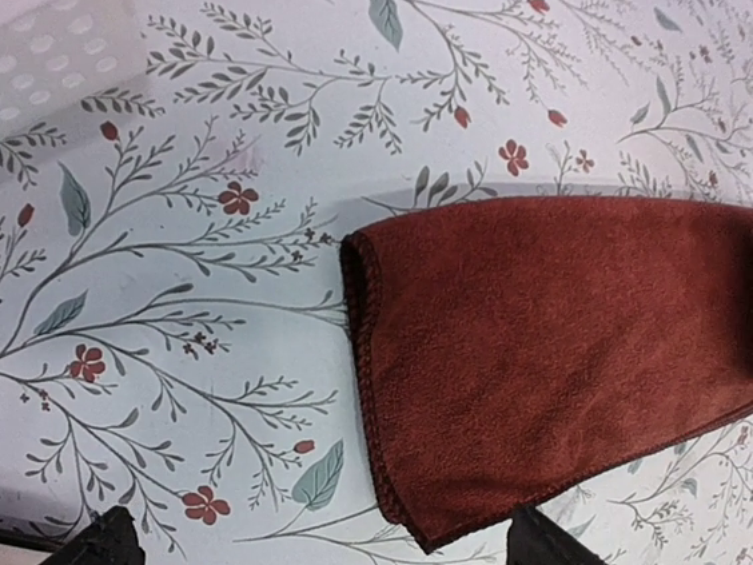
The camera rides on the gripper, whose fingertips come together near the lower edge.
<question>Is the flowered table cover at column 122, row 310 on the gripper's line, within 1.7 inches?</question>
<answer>no</answer>
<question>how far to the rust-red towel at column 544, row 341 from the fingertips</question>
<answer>about 14.2 centimeters</answer>
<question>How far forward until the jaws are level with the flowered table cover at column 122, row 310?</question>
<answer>about 8.9 centimeters</answer>
